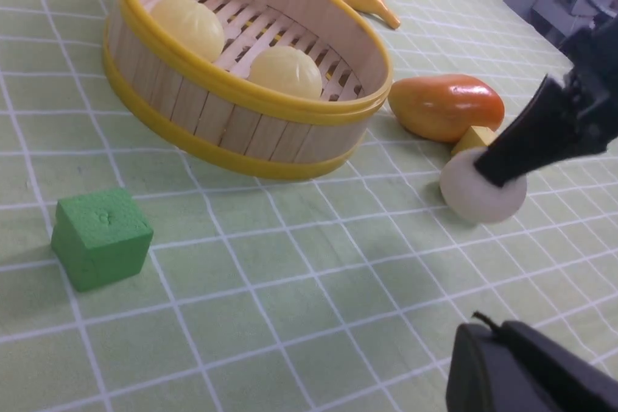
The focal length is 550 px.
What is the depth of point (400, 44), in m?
0.748
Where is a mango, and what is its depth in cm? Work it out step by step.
Location: (447, 106)
Opposite edges: (393, 112), (503, 104)
Span in the image = √((503 - 393)² + (112 - 104)²) = 110 px
True span ≈ 10.7 cm
Depth = focal length · true span / span in the image = 550 · 10.7 / 110 = 53.5 cm
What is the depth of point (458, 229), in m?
0.482
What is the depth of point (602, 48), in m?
0.289
